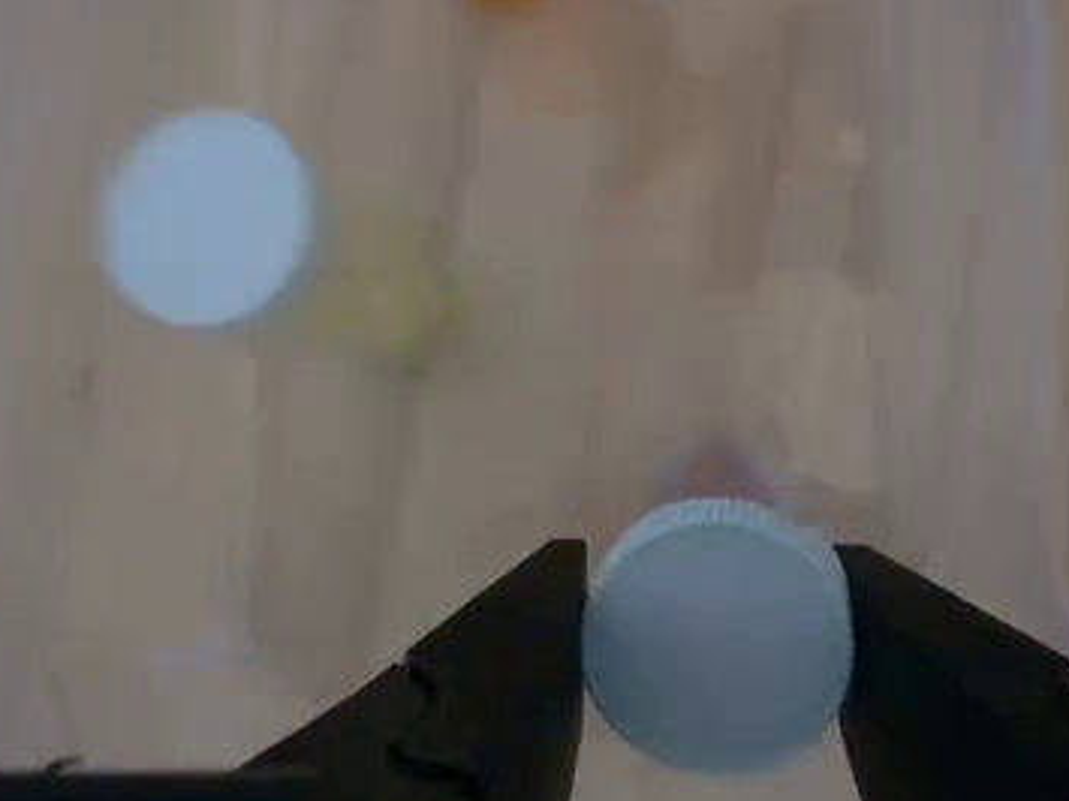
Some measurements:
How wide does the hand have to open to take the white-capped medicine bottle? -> 2.4 cm
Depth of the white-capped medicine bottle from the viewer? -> 8.9 cm
